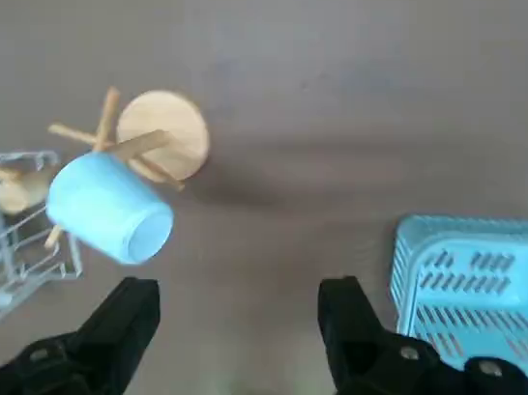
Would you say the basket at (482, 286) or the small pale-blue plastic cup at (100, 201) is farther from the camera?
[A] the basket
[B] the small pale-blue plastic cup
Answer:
A
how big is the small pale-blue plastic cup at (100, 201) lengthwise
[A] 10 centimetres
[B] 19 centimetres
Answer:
A
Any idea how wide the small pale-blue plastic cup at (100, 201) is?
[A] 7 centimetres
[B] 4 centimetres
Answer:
A
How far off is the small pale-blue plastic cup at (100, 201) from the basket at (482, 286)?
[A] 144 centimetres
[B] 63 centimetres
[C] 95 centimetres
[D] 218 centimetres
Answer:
B
